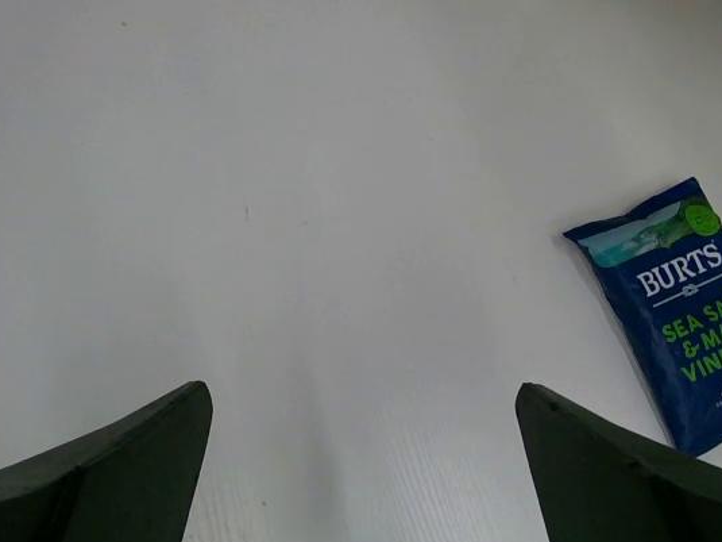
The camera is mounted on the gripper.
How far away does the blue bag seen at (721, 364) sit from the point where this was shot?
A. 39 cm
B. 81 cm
A. 39 cm
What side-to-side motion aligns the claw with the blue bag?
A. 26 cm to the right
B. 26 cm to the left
A. 26 cm to the right
